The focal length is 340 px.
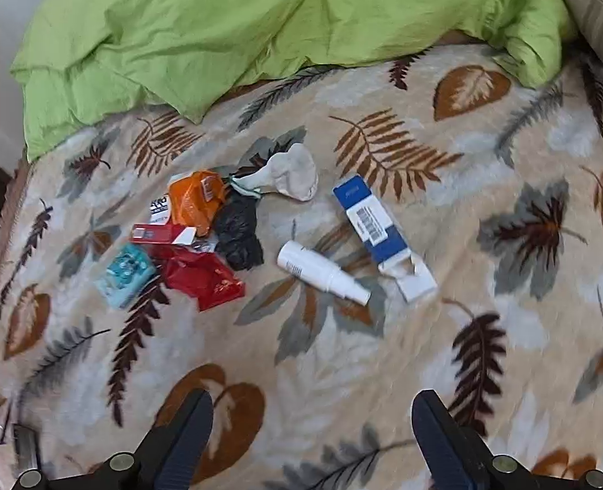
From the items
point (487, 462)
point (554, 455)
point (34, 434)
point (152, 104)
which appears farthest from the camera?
point (152, 104)

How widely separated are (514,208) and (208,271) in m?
0.351

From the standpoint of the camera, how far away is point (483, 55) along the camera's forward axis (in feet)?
1.552

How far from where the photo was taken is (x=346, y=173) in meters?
0.405

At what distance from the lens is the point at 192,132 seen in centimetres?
50.1

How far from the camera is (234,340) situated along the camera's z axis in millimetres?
344

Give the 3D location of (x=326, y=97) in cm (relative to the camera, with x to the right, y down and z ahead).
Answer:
(3.4, -22.0, 47.6)

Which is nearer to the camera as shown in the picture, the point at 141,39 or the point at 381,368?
the point at 381,368

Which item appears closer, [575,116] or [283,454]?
[283,454]

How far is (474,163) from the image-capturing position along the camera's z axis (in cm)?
37.2

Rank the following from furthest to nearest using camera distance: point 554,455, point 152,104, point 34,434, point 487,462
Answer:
point 152,104 > point 34,434 > point 554,455 > point 487,462

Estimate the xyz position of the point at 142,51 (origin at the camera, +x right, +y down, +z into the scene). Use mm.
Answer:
(-242, -310, 430)

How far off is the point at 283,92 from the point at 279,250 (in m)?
0.272

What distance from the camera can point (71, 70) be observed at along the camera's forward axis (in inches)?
17.55

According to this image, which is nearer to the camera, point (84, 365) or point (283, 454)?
point (283, 454)

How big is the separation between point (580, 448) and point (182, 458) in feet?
1.199

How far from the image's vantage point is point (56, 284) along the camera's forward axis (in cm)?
43.4

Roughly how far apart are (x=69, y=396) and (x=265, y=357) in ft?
0.947

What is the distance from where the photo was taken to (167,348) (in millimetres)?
353

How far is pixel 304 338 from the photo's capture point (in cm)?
33.0

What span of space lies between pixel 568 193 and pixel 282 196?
360mm

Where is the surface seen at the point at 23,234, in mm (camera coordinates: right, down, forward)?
(-550, -48, 518)

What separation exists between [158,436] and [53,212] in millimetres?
614
